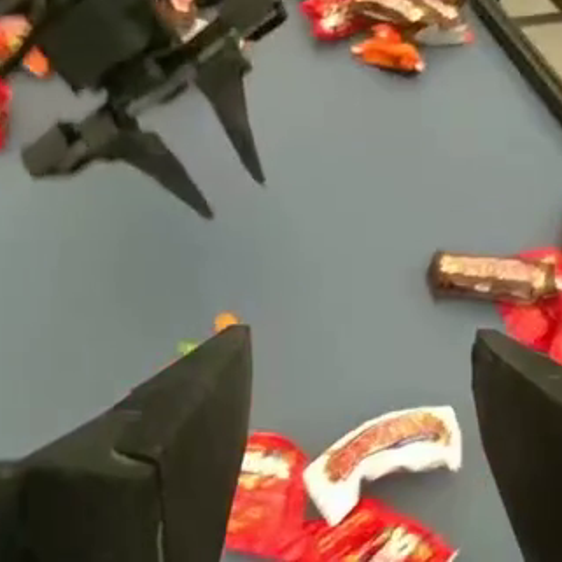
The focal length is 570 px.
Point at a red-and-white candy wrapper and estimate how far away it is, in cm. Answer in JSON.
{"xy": [408, 440], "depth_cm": 32.7}
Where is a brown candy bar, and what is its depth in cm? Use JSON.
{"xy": [491, 279], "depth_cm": 41.3}
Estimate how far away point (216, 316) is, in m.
0.413
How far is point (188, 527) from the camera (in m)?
0.068
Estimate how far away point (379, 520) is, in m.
0.310
